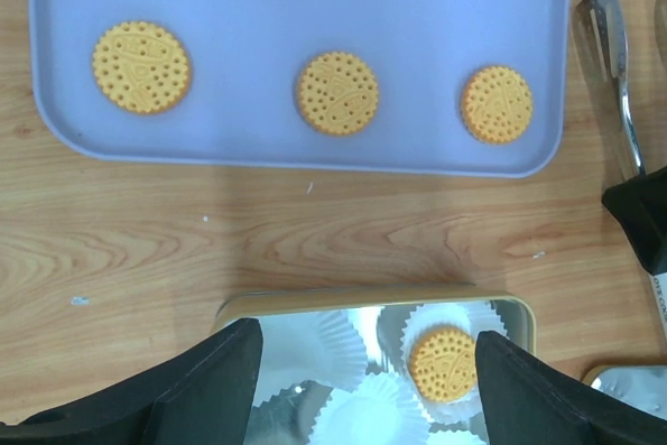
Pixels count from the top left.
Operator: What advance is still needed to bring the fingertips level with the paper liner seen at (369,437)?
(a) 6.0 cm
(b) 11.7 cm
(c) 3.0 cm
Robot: (c)
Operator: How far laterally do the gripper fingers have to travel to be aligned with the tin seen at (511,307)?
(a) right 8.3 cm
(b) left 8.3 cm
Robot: (a)
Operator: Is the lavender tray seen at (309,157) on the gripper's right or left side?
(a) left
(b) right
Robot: (a)
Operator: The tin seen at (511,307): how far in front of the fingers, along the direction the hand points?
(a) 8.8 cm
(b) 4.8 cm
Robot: (a)
